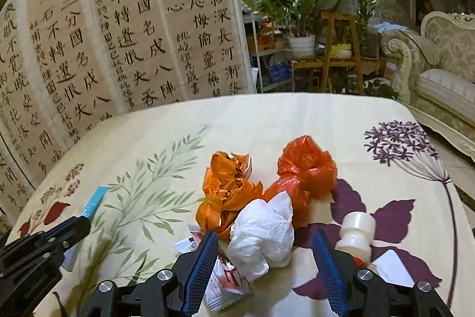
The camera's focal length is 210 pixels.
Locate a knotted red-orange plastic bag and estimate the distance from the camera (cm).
(306, 169), 16.5 cm
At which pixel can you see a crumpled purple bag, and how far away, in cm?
I can't find the crumpled purple bag in this picture.
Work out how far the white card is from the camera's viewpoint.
The distance between the lens and the white card is 11.7 cm.
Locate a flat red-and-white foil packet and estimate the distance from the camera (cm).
(228, 285), 12.4 cm
